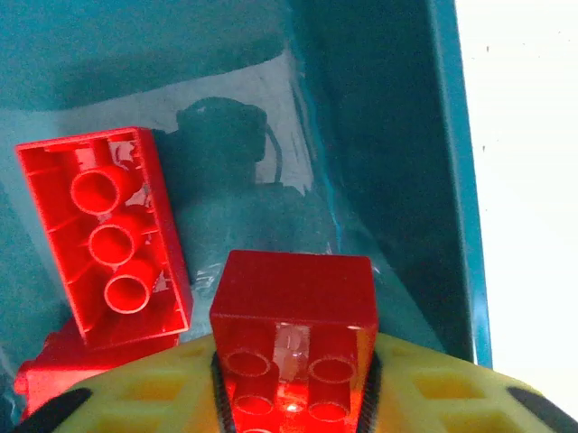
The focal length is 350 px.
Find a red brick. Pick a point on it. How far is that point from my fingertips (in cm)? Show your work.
Where the fingertips would meet: at (295, 351), depth: about 9.3 cm
Red brick: at (293, 303), depth: about 7.1 cm
Forward = object depth - fingertip depth = 7.1 - 9.3 = -2.2 cm
Right of the fingertips: about -0.1 cm
Down from the fingertips: about -1.8 cm
Total distance = sqrt(forward^2 + right^2 + down^2) = sqrt((-2.2)^2 + (-0.1)^2 + (-1.8)^2) = 2.8 cm
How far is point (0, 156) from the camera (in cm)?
11.0
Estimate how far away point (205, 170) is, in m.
0.123
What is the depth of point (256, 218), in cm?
12.9
